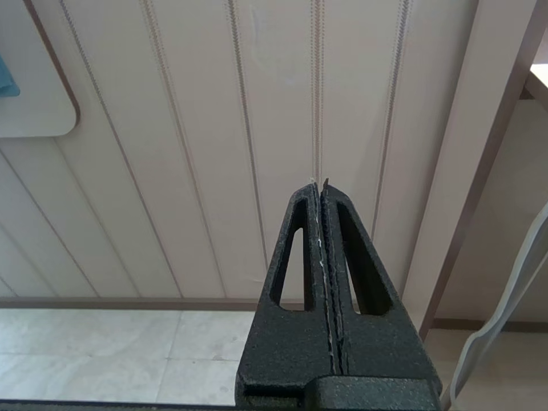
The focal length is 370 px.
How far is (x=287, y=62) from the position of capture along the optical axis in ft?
1.771

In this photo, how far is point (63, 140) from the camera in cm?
65.7

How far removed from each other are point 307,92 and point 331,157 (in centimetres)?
12.6

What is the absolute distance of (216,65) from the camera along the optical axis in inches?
21.73

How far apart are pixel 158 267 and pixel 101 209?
0.192 meters

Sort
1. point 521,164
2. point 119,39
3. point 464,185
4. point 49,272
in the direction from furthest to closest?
point 49,272
point 521,164
point 119,39
point 464,185

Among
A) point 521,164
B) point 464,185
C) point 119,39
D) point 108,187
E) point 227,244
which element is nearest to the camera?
point 464,185

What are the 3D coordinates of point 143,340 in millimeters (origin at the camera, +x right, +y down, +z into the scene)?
(-314, 327, 892)

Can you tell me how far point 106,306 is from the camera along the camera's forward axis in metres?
0.974

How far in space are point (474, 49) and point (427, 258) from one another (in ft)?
1.184

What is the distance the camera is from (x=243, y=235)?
30.67 inches

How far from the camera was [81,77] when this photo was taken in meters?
0.579

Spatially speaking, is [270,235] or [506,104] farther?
[270,235]

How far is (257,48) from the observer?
53.2 centimetres

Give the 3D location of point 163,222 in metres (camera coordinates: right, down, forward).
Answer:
(-0.228, 0.036, 0.770)

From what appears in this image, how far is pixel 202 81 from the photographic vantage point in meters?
0.569

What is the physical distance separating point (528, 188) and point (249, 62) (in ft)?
1.670

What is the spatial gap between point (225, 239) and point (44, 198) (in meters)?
0.370

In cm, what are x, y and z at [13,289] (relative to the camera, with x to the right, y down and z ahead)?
(-67.9, 21.9, 97.2)

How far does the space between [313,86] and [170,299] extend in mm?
654

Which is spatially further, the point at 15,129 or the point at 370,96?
the point at 15,129

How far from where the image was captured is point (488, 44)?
412mm

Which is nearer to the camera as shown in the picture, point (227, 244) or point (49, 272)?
point (227, 244)
